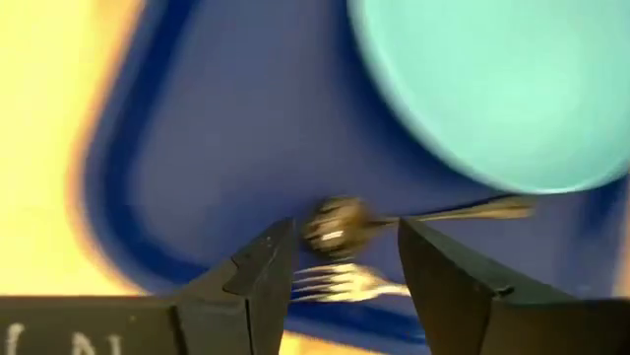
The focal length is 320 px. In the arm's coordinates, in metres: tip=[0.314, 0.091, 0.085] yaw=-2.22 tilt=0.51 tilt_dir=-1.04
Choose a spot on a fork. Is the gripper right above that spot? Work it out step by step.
Fork: at (338, 282)
Going straight down, the gripper lands at: (306, 229)
Gap right in the image: about 0.020 m
Gap up in the image: about -0.033 m
Image right, in the arm's axes = (cos(yaw), sin(yaw)) = (cos(-2.22), sin(-2.22)) = (-0.605, -0.797)
Image up, in the arm's axes = (-sin(yaw), cos(yaw)) = (0.797, -0.605)
Move = gap right * image right + gap up * image up = 0.020 * (-0.605, -0.797) + (-0.033) * (0.797, -0.605) = (-0.038, 0.004) m
New position = tip + move = (0.314, 0.091) + (-0.038, 0.004) = (0.276, 0.095) m
Length of the move = sqrt((-0.038)^2 + 0.004^2) = 0.038 m
Lined up (within 0.02 m)? 0.038 >= 0.02, so no
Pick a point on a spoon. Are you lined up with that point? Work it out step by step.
Spoon: at (342, 226)
Going straight down, the gripper lands at: (306, 229)
Gap right in the image: about 0.020 m
Gap up in the image: about 0.002 m
Image right, in the arm's axes = (cos(yaw), sin(yaw)) = (cos(-2.22), sin(-2.22)) = (-0.605, -0.797)
Image up, in the arm's axes = (-sin(yaw), cos(yaw)) = (0.797, -0.605)
Move = gap right * image right + gap up * image up = 0.020 * (-0.605, -0.797) + 0.002 * (0.797, -0.605) = (-0.011, -0.017) m
New position = tip + move = (0.314, 0.091) + (-0.011, -0.017) = (0.303, 0.074) m
Length of the move = sqrt((-0.011)^2 + (-0.017)^2) = 0.02025 m
Lined up (within 0.02 m)? 0.02025 >= 0.02, so no
